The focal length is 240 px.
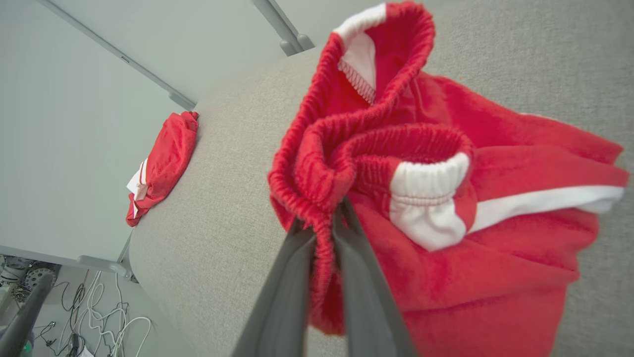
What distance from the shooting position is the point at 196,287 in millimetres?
303

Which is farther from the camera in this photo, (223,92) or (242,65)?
(242,65)

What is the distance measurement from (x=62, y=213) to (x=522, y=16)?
1.402 metres

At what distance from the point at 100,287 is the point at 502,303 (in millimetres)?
1464

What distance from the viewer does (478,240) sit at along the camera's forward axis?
12.3 cm

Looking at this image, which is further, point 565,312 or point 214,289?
point 214,289

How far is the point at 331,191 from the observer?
78 mm

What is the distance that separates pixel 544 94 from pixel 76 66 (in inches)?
57.83

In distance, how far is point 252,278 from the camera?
24.3 centimetres

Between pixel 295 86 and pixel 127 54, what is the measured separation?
3.935ft

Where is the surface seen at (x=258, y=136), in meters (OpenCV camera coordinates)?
(-0.079, -0.056, 0.335)

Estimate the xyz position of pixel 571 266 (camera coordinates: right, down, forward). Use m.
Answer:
(0.125, 0.043, 0.114)

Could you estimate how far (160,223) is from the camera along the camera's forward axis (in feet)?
1.403

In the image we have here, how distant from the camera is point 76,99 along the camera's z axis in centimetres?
98.6

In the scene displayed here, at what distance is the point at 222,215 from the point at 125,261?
1.026 meters

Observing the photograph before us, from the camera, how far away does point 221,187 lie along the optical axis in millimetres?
336

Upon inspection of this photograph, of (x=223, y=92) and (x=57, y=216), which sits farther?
(x=57, y=216)

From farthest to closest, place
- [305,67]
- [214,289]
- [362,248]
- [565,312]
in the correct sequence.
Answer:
[305,67], [214,289], [565,312], [362,248]

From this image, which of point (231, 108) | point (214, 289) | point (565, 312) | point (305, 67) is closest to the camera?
point (565, 312)

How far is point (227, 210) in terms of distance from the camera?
1.002 feet

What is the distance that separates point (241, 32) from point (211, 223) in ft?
2.232

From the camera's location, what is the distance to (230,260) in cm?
27.2

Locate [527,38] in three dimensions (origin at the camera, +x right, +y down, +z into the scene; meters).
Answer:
(0.167, -0.110, 0.186)
